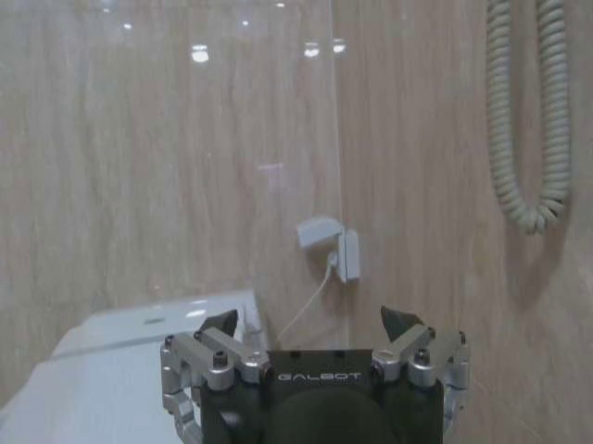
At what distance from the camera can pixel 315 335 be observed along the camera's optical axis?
2.918 feet

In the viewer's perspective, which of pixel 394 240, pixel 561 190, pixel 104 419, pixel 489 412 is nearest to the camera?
pixel 561 190

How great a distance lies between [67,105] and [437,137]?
941 millimetres

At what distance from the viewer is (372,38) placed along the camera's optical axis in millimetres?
675

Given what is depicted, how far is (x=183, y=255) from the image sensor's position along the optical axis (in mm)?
869

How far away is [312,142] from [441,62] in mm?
481

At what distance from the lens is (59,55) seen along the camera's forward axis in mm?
822

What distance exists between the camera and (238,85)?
87.6 cm

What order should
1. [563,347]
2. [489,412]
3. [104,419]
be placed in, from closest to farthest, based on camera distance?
[563,347]
[489,412]
[104,419]

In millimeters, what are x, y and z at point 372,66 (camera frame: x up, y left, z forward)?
(276, -166, 689)

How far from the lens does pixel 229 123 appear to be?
873 mm

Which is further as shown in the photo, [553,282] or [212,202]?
[212,202]

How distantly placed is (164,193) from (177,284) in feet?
0.652

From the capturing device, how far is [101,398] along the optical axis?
485 mm

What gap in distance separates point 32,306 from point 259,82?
2.544ft

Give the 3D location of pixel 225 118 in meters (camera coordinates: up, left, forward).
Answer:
(0.234, 0.213, 0.872)

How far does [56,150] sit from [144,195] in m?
0.245

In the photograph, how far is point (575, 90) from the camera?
25.2cm

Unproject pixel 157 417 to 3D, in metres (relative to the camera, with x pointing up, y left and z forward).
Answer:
(-0.221, 0.218, 0.461)

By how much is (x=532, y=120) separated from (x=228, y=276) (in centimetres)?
75.4

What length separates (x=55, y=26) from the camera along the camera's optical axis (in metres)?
0.818

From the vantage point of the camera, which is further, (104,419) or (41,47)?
(41,47)

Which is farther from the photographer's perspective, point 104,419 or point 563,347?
point 104,419
